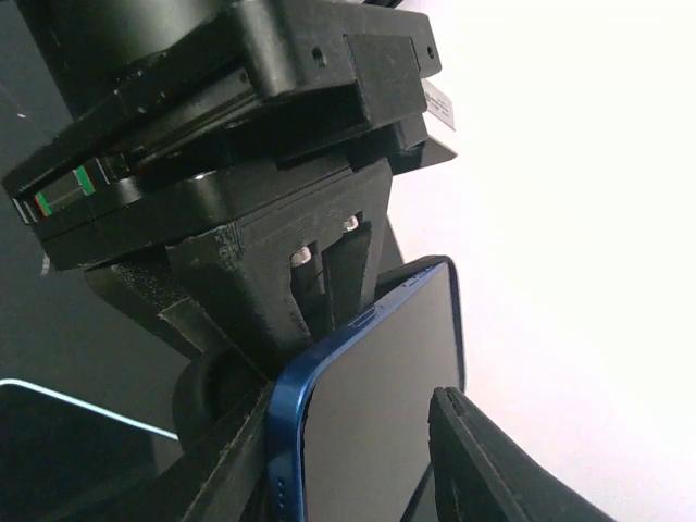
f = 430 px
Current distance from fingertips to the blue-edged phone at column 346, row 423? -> roughly 0.004 m
